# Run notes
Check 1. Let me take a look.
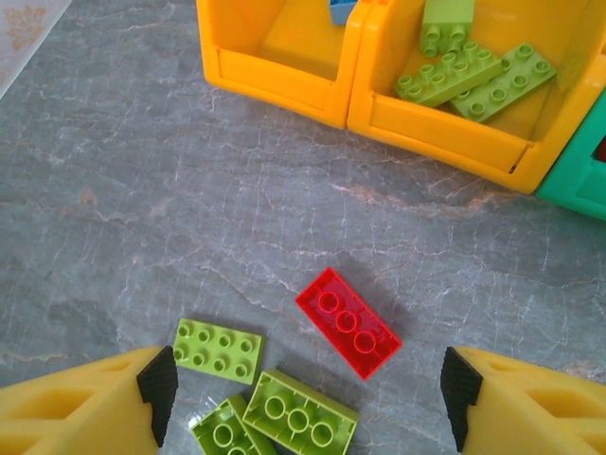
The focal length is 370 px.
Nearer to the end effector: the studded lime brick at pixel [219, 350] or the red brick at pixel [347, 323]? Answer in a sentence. Closer one's the red brick.
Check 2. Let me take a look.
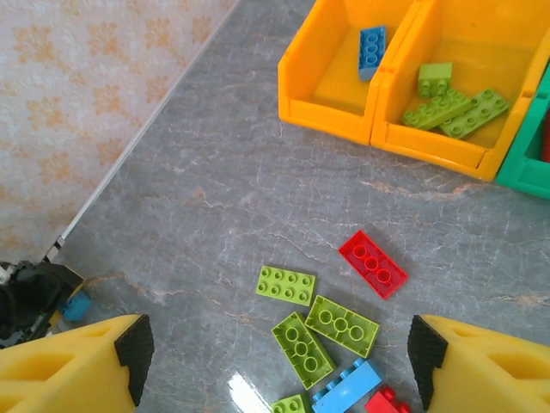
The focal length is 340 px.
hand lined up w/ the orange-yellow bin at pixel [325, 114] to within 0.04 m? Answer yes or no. No
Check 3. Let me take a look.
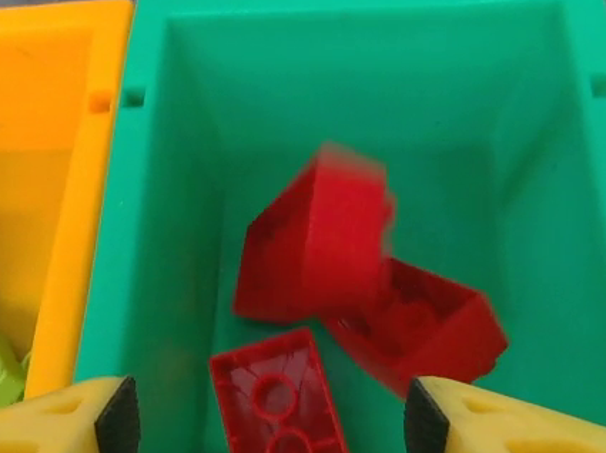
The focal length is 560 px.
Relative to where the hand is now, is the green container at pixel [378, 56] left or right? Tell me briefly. Looks like right.
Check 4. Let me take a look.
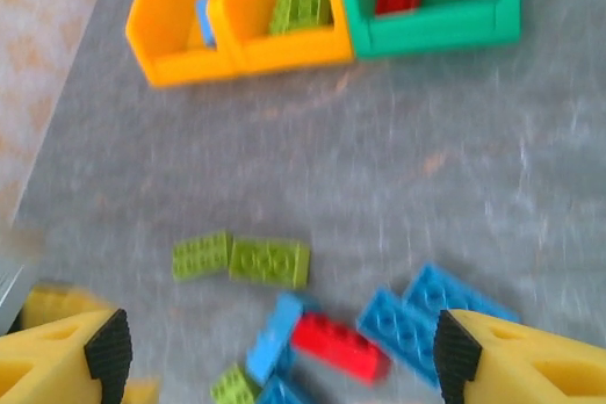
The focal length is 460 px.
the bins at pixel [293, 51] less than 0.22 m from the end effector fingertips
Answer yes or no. No
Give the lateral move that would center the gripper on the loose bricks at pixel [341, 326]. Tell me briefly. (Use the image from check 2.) About 0.059 m to the right.
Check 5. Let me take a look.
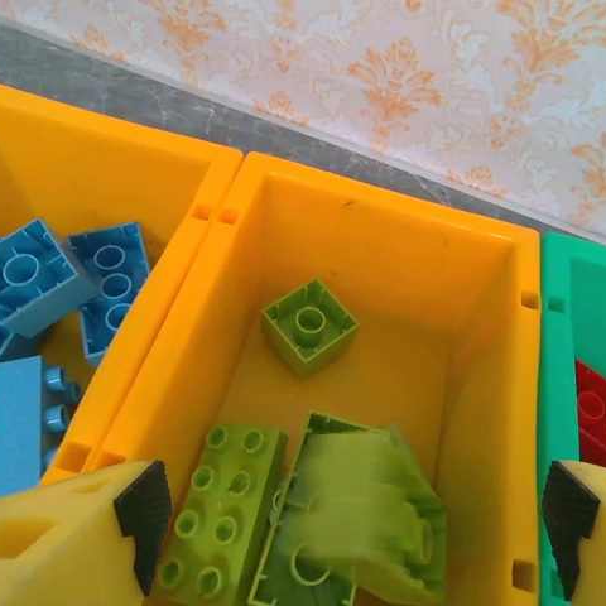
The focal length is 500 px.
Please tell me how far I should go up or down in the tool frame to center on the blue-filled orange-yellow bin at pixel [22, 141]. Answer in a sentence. The blue-filled orange-yellow bin at pixel [22, 141] is 0.044 m up.
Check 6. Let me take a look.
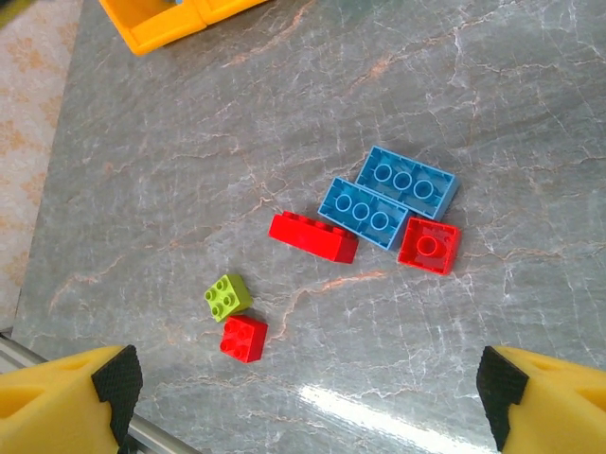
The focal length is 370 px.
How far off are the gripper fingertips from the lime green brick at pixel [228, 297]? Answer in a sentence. The fingertips are 0.238 m from the lime green brick at pixel [228, 297].
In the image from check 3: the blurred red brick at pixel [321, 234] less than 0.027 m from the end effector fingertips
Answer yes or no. No
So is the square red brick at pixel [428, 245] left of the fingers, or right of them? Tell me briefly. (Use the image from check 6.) Right for the square red brick at pixel [428, 245].
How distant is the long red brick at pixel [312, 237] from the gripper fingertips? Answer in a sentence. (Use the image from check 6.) It's 0.185 m.
